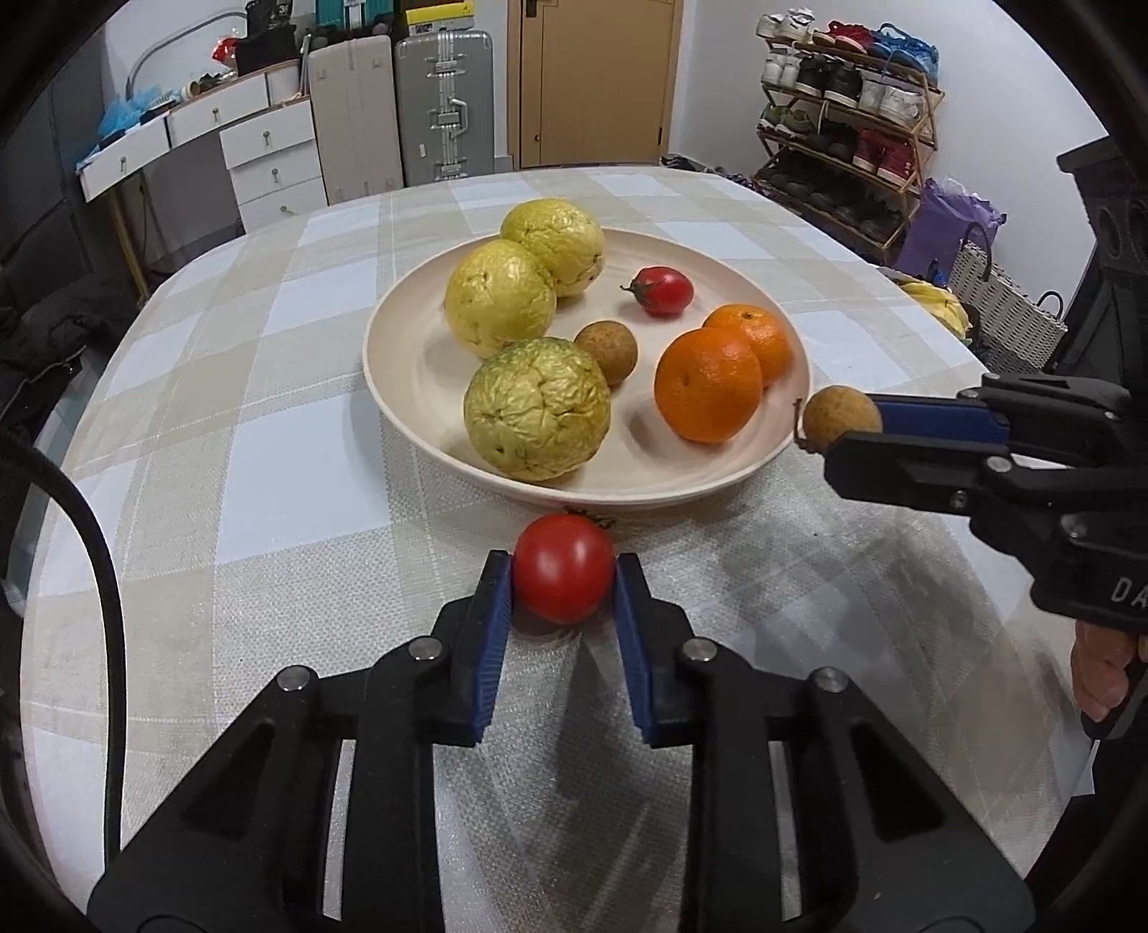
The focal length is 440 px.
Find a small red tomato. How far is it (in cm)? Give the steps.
Pixel: (661, 290)
Edge pixels: (639, 271), (684, 310)
Apparent span = √((684 - 639)² + (310 - 271)²) = 60 px
Physical span ≈ 3.7 cm
Depth = focal length × physical span / apparent span = 440 × 3.7 / 60 = 27.1 cm
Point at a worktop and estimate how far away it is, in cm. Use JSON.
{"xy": [251, 459], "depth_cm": 19.4}
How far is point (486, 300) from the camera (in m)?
0.200
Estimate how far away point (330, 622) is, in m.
0.146
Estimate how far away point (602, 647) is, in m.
0.147
